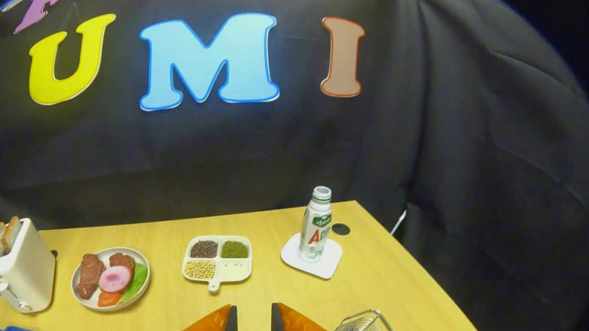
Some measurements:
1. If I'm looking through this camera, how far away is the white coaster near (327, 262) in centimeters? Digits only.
53.7
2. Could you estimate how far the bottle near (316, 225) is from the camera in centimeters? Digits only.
51.3
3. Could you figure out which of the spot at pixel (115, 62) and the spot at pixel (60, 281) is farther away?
spot at pixel (115, 62)
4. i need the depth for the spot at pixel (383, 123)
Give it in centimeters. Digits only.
80.6
